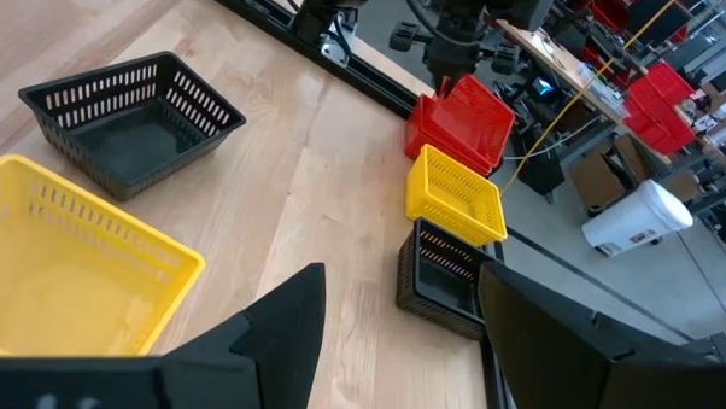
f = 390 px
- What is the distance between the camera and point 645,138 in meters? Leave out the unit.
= 2.57
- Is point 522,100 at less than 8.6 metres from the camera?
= yep
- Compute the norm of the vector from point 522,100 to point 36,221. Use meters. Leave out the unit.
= 3.84
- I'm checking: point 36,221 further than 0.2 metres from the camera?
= yep
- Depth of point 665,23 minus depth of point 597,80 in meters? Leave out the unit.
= 0.95
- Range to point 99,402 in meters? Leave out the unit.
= 0.04
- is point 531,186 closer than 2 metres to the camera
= nope
